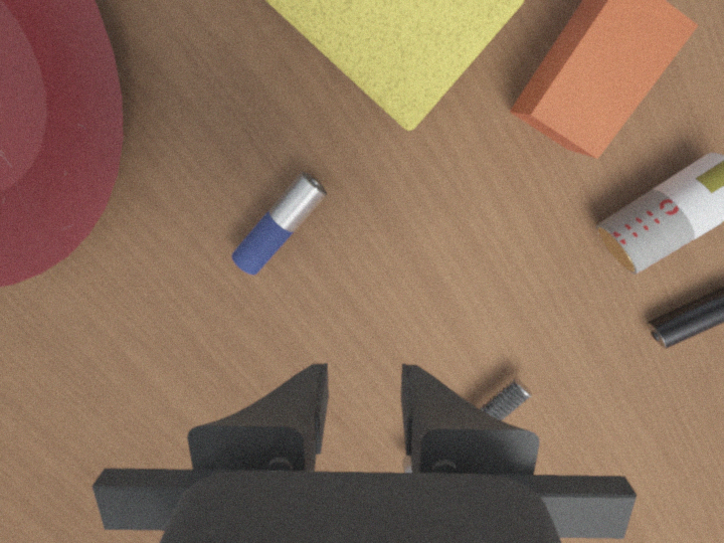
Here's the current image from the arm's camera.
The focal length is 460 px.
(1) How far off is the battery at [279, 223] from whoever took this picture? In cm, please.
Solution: 19.4 centimeters.
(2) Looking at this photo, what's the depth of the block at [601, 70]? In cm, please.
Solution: Around 15.9 centimeters.
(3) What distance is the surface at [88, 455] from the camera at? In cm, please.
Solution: The depth is 26.1 centimeters.
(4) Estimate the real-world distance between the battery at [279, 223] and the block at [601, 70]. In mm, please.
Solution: My estimate is 133 millimeters.
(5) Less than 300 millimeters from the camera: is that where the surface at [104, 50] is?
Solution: Yes.
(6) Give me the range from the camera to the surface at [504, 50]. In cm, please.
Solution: That's 18.2 centimeters.
